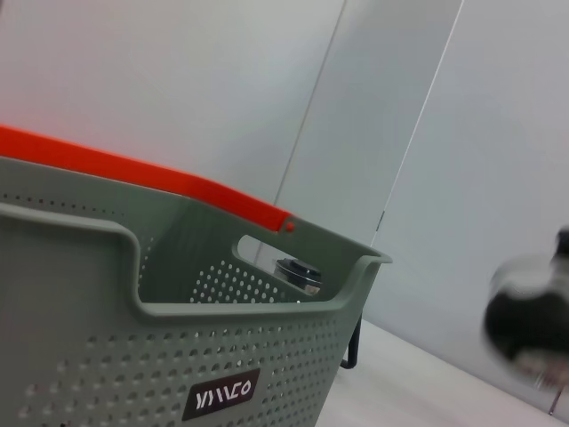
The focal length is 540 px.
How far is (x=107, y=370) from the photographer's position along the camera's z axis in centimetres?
24.6

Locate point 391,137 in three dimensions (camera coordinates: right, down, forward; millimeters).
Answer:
(196, -139, 945)

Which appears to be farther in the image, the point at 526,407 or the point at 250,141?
the point at 526,407

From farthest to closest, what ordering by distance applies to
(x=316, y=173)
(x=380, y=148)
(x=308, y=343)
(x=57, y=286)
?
(x=380, y=148) → (x=316, y=173) → (x=308, y=343) → (x=57, y=286)

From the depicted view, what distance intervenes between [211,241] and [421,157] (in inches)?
22.37

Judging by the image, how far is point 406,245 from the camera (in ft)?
3.30

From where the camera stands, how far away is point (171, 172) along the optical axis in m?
0.55

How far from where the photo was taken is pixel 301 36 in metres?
0.66

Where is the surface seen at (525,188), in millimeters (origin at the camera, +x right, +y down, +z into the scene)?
(408, -48, 904)

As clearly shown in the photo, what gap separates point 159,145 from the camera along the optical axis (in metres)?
0.56

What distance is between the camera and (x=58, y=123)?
18.46 inches

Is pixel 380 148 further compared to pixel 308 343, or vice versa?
pixel 380 148

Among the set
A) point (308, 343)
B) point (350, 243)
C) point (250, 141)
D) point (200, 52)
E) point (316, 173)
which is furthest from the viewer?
point (316, 173)

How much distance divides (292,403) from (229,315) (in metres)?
0.14

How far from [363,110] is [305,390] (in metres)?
0.54

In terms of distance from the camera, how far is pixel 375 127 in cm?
88.7

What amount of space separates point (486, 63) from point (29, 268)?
0.93 metres

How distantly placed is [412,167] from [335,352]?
0.66 meters

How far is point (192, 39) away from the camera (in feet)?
1.78

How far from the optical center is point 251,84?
2.051 feet

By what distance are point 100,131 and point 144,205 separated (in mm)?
82

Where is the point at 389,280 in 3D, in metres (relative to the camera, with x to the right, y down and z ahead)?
(0.208, 0.119, 1.017)

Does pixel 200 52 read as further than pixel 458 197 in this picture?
No
